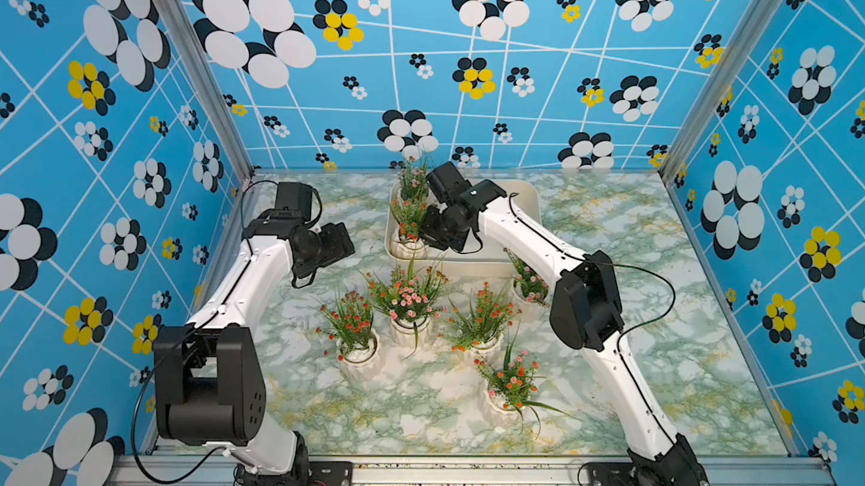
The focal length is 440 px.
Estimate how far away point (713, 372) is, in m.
0.876
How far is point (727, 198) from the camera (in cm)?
102.5
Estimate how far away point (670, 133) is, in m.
1.170
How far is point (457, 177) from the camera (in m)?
0.812
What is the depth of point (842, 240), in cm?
74.7
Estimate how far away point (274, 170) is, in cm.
127.0
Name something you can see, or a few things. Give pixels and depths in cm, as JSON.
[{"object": "potted plant orange centre", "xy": [480, 329], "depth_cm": 82.0}, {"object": "potted plant pink centre", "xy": [408, 298], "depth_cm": 80.8}, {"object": "potted plant front", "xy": [511, 387], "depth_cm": 70.7}]
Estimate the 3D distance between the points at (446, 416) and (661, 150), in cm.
90.8
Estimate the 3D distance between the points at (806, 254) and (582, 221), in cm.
43.4
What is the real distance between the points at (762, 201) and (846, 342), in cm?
30.4
